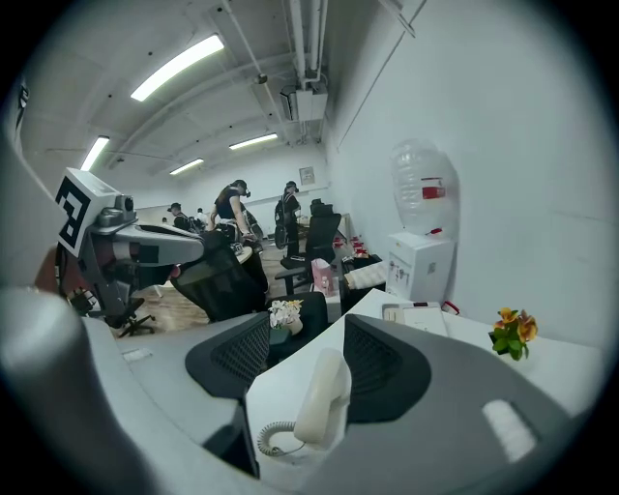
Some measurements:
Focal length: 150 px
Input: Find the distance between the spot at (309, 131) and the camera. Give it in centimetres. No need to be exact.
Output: Roughly 354 cm from the viewpoint.
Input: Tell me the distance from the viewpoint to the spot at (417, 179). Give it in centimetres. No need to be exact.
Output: Around 58 cm.
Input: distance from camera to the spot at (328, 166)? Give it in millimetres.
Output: Roughly 3953 mm from the viewpoint.
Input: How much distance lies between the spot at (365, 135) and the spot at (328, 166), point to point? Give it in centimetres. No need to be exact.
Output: Straight line: 276 cm.
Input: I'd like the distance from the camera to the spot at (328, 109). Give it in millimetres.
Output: 2454 mm, roughly.
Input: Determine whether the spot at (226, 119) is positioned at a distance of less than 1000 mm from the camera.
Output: nope
